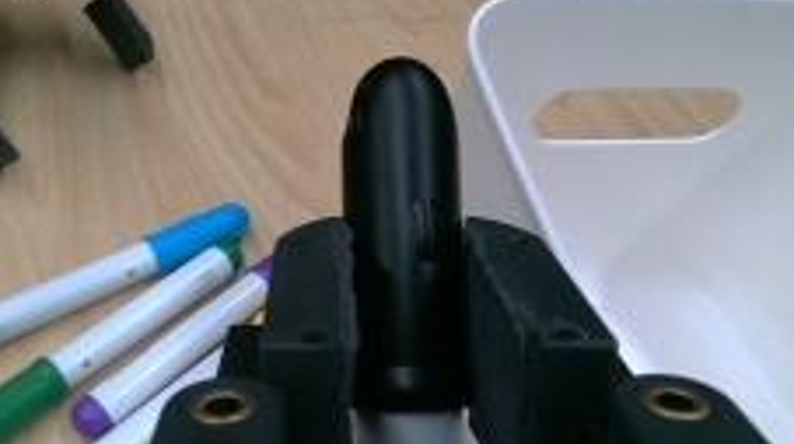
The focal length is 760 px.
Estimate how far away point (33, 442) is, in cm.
26.4
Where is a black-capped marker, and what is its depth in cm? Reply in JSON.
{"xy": [403, 183], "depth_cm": 10.4}
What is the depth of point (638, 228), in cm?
32.3
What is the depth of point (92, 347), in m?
0.28
